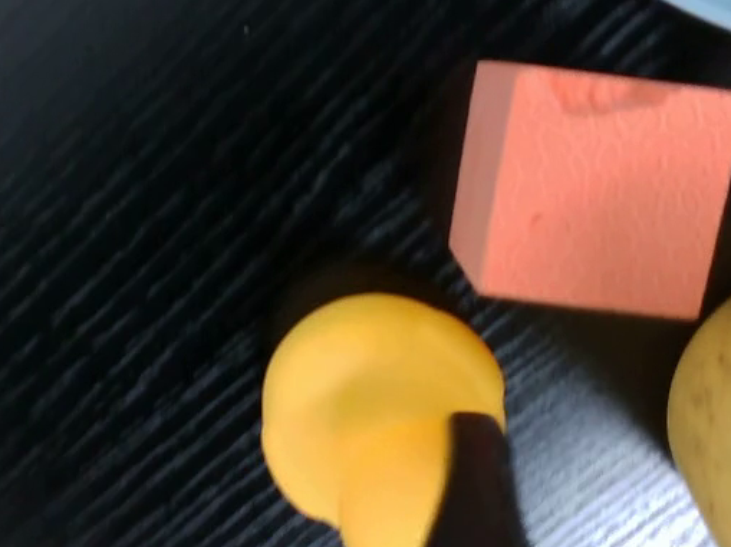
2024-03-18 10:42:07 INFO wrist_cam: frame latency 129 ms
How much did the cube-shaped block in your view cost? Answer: I can't tell the block's price from a photo.
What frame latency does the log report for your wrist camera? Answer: The log reports a frame latency of 129 ms.
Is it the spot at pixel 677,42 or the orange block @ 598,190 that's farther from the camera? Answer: spot at pixel 677,42
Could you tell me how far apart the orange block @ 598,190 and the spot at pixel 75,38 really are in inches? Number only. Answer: 3.8
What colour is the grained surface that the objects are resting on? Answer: Black
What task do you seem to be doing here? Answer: Apparently handling objects on a tabletop
